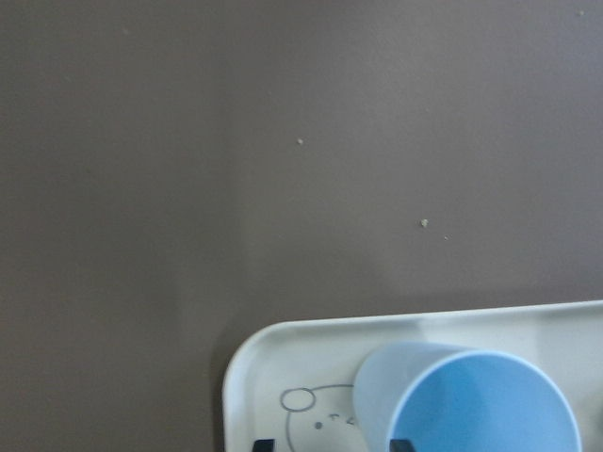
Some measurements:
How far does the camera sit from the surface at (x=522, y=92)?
27.0 centimetres
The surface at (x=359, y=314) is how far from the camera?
24.2 centimetres
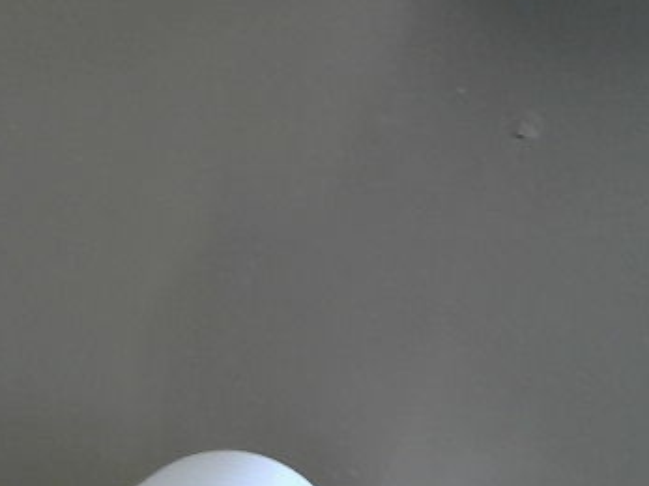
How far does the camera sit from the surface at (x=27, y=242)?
24.2 centimetres
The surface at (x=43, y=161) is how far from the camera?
24.0 centimetres
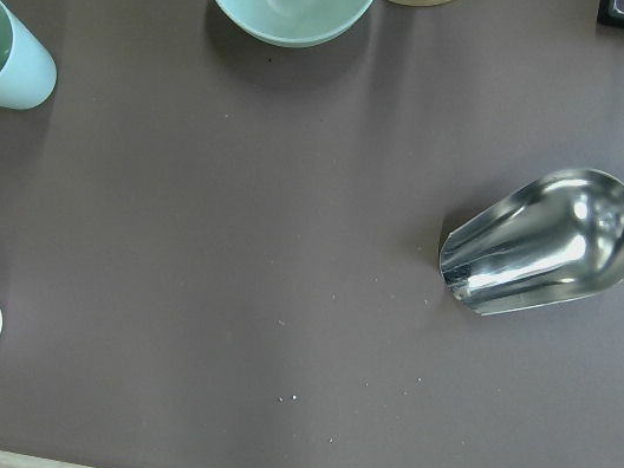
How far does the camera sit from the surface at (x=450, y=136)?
44.5 centimetres
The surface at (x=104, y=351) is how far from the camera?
44.7 centimetres
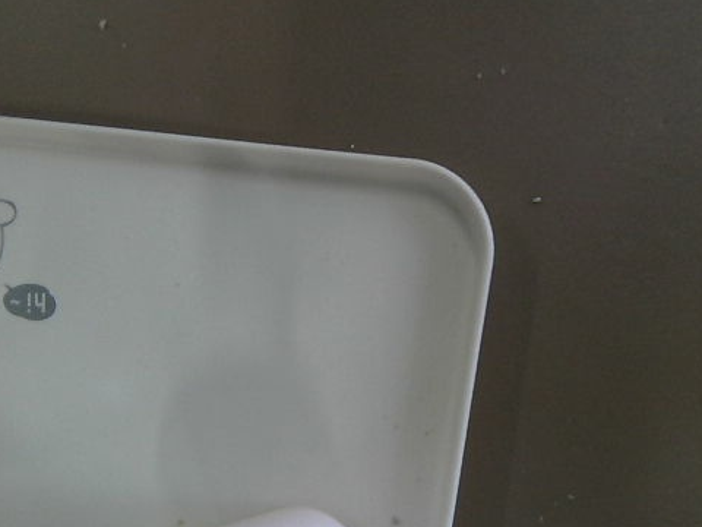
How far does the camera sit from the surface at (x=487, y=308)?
25.7 centimetres
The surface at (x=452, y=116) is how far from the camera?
26.4 centimetres
